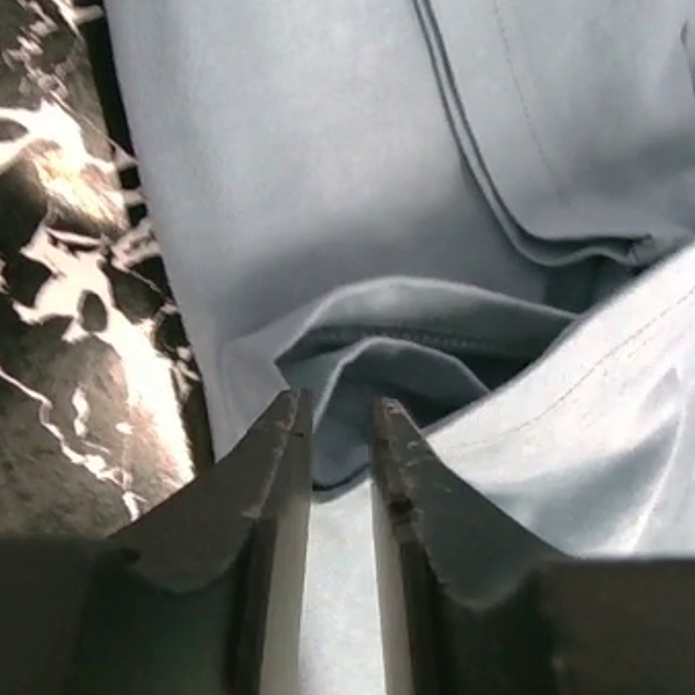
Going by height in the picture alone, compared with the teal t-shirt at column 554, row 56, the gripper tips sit lower.
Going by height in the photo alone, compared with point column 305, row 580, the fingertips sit higher.
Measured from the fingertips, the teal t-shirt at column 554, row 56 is 12.0 centimetres away.
